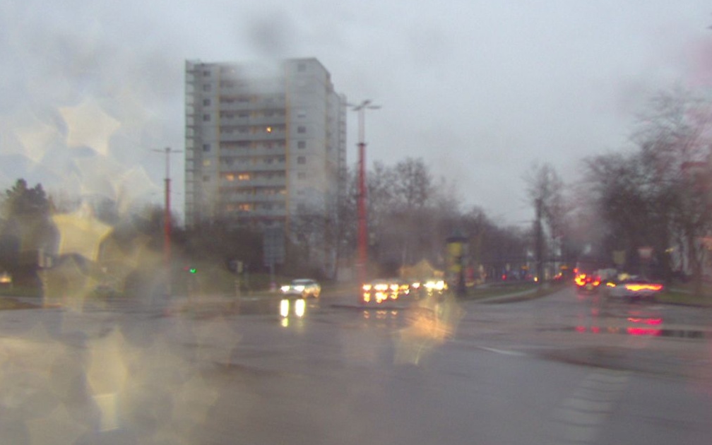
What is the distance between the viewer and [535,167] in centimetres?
6808

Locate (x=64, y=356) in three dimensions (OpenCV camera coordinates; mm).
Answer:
(-5590, 2531, 13957)

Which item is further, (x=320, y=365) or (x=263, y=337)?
(x=263, y=337)

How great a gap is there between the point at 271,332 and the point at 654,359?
1106 cm

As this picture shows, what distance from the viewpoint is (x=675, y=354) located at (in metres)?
11.8

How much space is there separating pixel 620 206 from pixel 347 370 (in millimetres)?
43562

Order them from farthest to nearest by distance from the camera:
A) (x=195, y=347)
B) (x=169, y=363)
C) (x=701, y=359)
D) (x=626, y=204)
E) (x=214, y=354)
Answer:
(x=626, y=204), (x=195, y=347), (x=214, y=354), (x=169, y=363), (x=701, y=359)

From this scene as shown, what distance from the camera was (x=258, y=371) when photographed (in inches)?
435

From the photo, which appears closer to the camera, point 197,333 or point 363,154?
point 197,333

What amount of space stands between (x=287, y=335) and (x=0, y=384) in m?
8.24

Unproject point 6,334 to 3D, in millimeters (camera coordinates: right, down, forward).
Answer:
(-9514, 3011, 19944)

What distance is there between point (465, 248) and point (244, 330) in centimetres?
3410

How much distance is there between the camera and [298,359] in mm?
12726

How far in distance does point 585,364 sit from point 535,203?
59.4m

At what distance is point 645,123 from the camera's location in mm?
53004

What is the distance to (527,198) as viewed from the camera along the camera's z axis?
69121 mm

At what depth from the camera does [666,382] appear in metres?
8.92

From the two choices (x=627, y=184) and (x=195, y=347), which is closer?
(x=195, y=347)

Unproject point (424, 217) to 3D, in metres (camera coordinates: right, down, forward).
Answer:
(7.13, -0.47, 72.63)

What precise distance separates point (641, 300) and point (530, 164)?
2765cm

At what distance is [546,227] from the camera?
76.3m

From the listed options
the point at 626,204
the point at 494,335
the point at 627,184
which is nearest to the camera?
the point at 494,335

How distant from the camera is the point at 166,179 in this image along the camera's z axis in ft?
204
